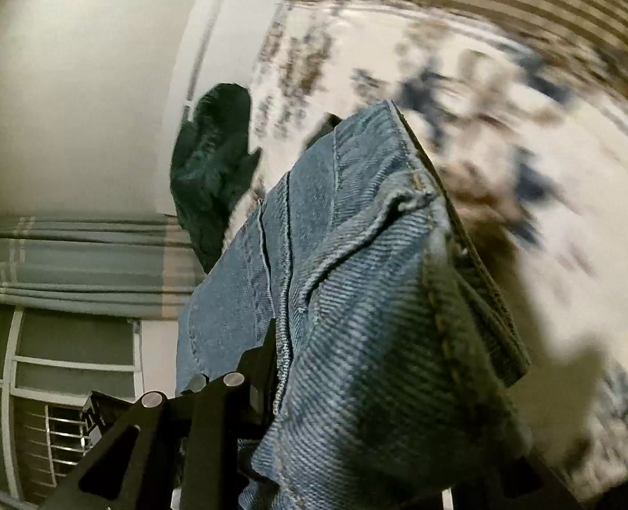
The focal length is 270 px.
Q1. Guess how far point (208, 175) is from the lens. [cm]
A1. about 151.2 centimeters

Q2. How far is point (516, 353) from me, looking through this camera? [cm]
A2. about 6.4 centimeters

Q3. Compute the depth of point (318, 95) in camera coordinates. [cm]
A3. about 75.8 centimeters

